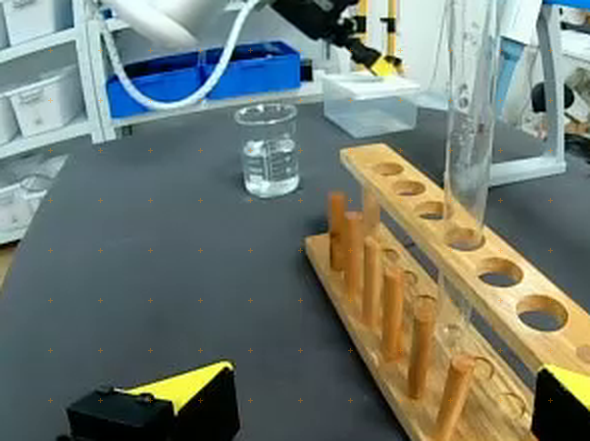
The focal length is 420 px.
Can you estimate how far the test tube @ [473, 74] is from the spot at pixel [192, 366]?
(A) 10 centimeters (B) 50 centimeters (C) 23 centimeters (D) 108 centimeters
(C)
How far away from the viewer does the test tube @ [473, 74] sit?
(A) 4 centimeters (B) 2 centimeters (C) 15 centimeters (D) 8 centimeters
(C)
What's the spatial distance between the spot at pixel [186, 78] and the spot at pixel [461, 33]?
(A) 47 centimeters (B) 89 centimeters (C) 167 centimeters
(C)
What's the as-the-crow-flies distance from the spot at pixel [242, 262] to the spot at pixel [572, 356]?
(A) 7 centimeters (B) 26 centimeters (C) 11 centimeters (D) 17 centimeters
(B)
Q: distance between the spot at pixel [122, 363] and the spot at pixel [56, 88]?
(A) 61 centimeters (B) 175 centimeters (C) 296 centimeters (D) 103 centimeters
(B)
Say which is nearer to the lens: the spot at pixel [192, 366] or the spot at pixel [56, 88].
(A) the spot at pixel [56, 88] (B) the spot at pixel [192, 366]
(B)
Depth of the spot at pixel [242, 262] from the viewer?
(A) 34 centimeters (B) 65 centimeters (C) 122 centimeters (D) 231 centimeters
(A)
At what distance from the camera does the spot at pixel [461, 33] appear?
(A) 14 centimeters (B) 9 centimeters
(A)
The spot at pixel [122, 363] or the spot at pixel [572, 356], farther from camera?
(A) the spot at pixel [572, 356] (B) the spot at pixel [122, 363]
(B)
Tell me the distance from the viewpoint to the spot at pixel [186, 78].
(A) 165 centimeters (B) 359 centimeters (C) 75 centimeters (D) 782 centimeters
(A)
